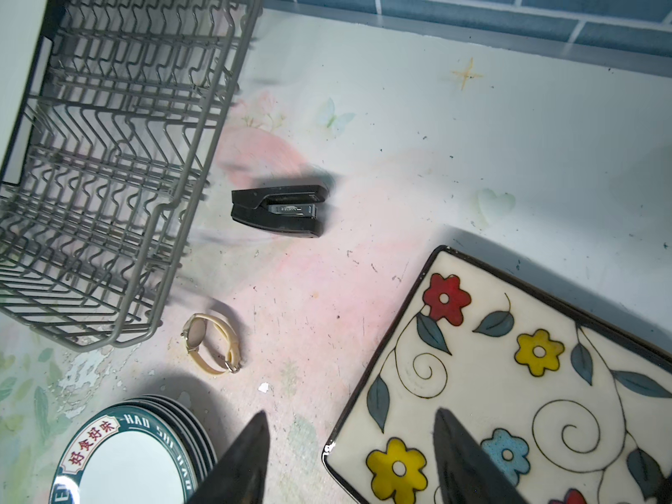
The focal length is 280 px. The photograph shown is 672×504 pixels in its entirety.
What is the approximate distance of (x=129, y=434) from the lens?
11.50 inches

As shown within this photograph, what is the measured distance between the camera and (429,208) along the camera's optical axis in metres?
0.28

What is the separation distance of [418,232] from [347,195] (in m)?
0.08

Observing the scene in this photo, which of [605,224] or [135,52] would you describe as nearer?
[605,224]

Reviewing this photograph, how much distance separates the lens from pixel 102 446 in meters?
0.30

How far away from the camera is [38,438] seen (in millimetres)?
359

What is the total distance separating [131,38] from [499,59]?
48.5 centimetres

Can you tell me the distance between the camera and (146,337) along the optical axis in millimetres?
333

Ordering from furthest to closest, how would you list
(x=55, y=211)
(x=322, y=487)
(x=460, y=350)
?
(x=55, y=211), (x=322, y=487), (x=460, y=350)

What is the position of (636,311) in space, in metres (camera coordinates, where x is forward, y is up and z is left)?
(0.228, -0.047, -0.253)

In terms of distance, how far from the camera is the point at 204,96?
14.57 inches

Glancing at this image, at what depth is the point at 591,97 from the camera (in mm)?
266

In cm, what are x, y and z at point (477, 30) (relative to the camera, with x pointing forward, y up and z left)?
(32.3, 23.4, -16.1)

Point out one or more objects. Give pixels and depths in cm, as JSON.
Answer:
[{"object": "round plate", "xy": [125, 463], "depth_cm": 29.5}, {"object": "flowered plate", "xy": [505, 384], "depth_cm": 22.1}]

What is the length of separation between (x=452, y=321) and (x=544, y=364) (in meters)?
0.07

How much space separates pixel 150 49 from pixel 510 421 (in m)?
0.59

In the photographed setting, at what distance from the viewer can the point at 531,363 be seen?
219 mm
